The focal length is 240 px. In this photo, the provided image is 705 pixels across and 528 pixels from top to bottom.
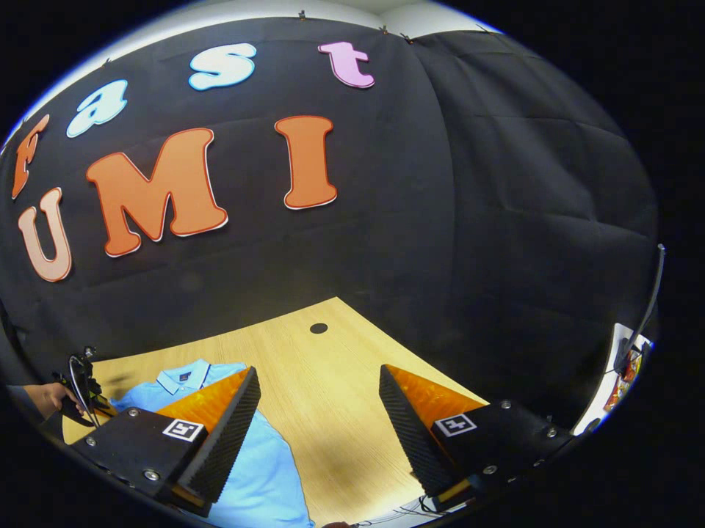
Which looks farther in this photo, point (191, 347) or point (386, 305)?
point (386, 305)

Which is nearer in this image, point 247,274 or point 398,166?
point 247,274

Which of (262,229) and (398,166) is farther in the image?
(398,166)

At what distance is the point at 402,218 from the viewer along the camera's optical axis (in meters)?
0.806

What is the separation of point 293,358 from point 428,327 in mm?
568

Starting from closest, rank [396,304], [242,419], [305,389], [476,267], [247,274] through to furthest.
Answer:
1. [242,419]
2. [305,389]
3. [247,274]
4. [476,267]
5. [396,304]

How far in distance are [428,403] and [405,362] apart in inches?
16.85

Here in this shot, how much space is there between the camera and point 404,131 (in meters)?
0.662

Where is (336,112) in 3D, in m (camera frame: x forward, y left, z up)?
(0.551, 0.023, 0.500)

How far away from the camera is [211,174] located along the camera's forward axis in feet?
1.474

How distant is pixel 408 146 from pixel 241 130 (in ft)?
1.685

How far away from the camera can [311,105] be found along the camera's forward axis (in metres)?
0.508

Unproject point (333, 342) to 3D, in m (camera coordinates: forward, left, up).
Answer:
(0.580, 0.044, -0.231)

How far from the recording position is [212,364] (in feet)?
1.606

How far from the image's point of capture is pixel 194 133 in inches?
15.02

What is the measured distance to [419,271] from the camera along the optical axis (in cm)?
82.2

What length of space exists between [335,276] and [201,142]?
23.79 inches

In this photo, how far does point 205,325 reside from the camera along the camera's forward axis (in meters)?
0.584

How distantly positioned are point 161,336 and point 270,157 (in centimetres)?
68.0

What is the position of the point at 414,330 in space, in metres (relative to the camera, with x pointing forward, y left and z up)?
(0.914, -0.264, -0.305)

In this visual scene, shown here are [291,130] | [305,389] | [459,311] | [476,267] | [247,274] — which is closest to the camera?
[305,389]

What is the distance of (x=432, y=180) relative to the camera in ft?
2.217

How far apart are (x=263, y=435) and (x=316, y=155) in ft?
2.439
